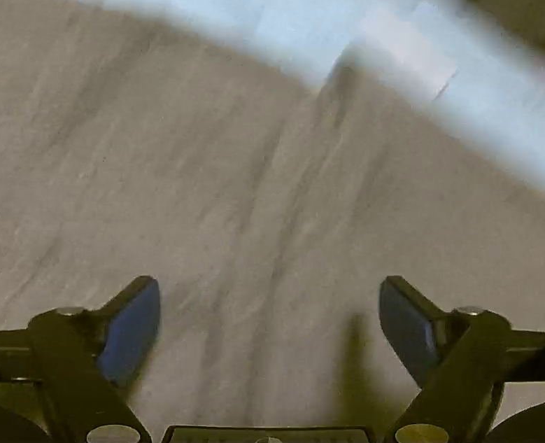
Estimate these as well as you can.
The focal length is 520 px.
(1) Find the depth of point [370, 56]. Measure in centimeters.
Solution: 34.5 centimeters
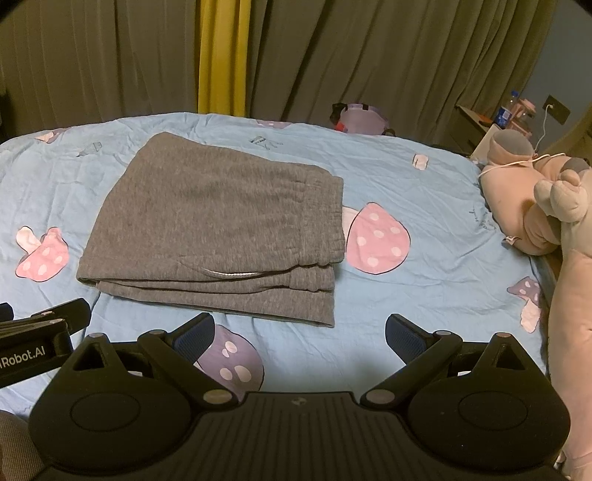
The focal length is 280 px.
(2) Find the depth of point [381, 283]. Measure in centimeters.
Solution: 36.0 centimeters
